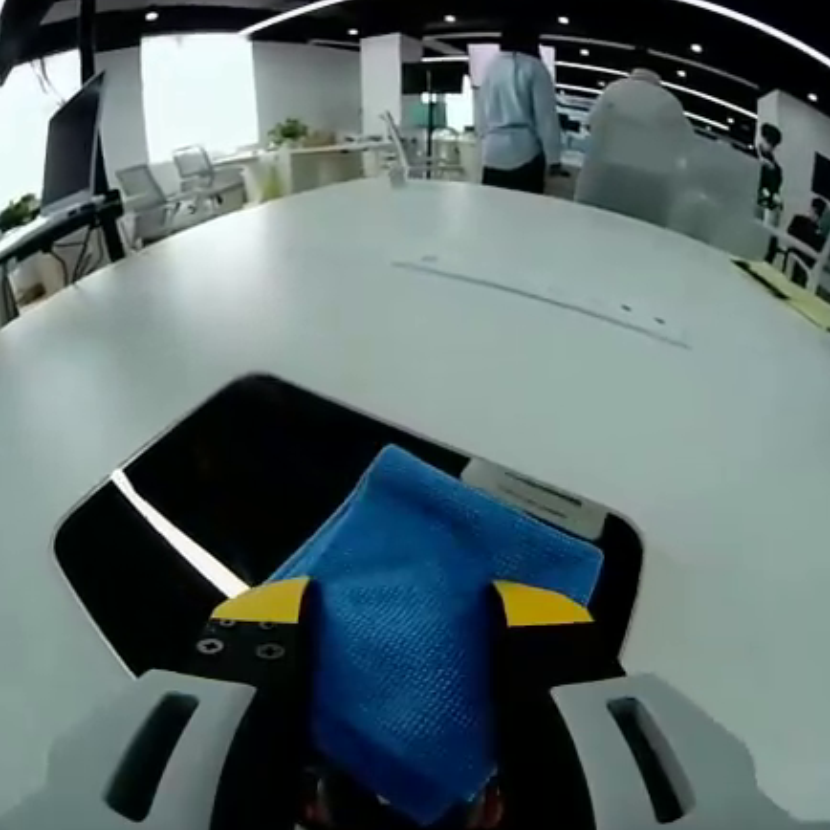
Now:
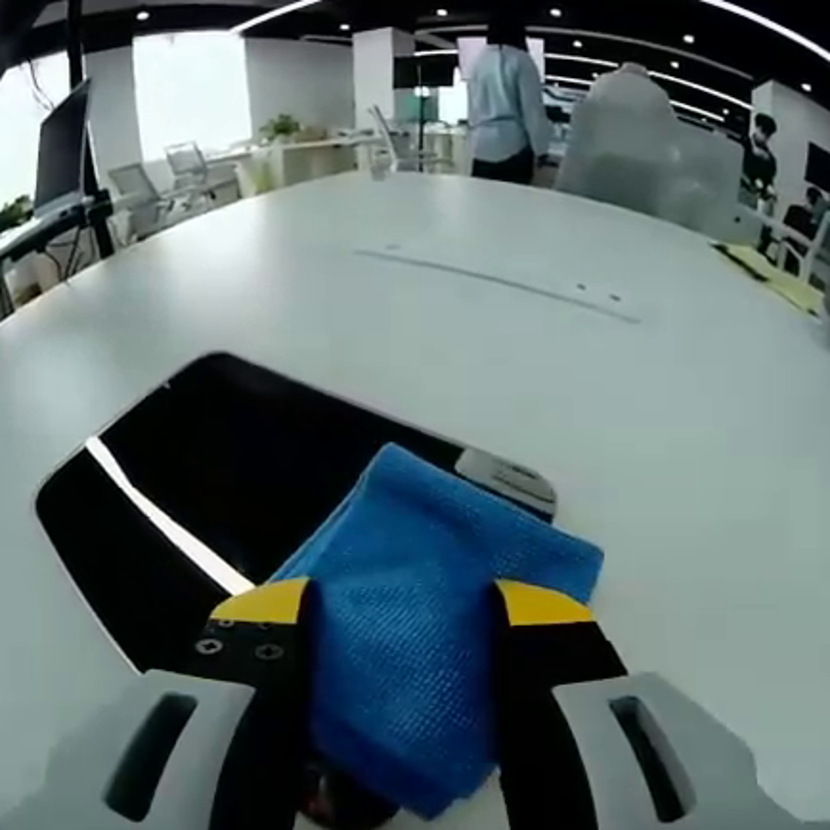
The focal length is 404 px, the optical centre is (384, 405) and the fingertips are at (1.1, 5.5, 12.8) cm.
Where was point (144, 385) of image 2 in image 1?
[153, 394]
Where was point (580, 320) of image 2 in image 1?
[602, 335]
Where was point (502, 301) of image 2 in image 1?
[521, 314]
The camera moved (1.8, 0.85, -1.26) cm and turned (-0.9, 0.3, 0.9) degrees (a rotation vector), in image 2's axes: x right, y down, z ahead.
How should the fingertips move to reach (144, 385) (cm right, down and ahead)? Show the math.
In image 1: (153, 394)
Lens distortion: too large to triangulate
Estimated depth ≈ 24.2 cm
Right of the camera ≈ -16.5 cm
Down from the camera ≈ -1.4 cm
From the fingertips = (right, down, depth) - fingertips = (-16.5, -1.4, 24.2) - (1.1, 5.5, 12.8) = (-17.6, -6.9, 11.4) cm
Between the fingers? no
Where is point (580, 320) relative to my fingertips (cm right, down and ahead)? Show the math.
In image 1: (602, 335)
Lens distortion: too large to triangulate
Estimated depth ≈ 28.4 cm
Right of the camera ≈ 15.3 cm
Down from the camera ≈ -6.6 cm
From the fingertips = (right, down, depth) - fingertips = (15.3, -6.6, 28.4) - (1.1, 5.5, 12.8) = (14.2, -12.1, 15.6) cm
Between the fingers? no
